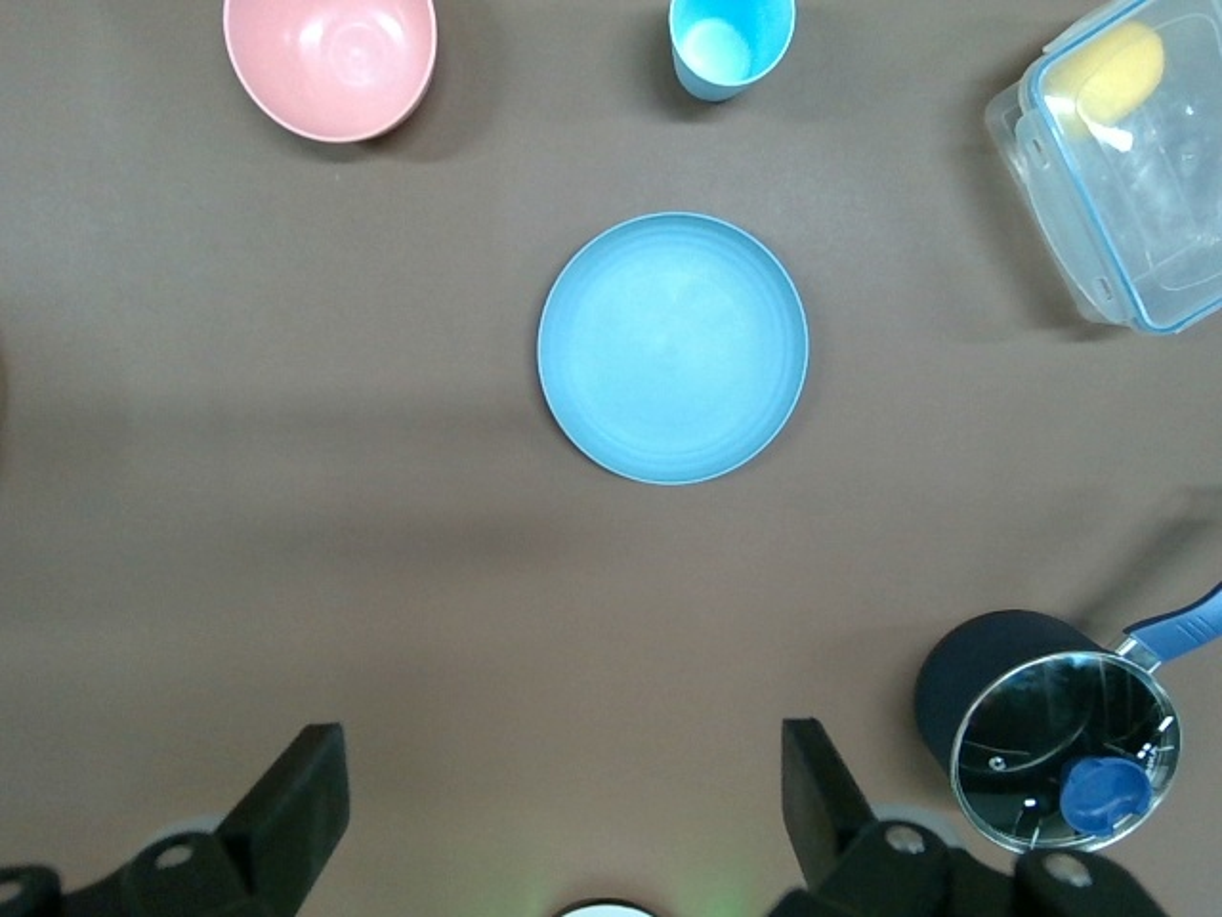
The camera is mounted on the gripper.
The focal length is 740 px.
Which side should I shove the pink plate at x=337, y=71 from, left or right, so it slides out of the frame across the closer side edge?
right

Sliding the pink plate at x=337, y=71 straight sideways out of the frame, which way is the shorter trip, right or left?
left

